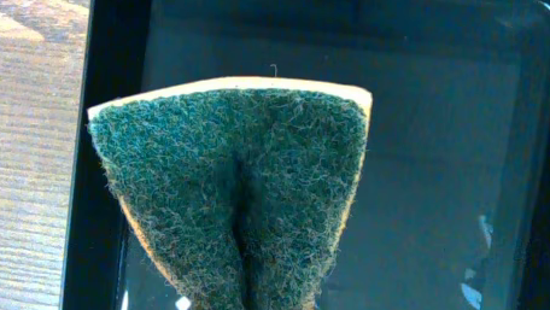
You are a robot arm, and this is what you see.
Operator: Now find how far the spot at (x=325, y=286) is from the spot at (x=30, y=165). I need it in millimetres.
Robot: Roughly 143mm
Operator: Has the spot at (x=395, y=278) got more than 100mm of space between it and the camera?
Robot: Yep
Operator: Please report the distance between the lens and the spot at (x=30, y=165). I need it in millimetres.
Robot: Roughly 170mm
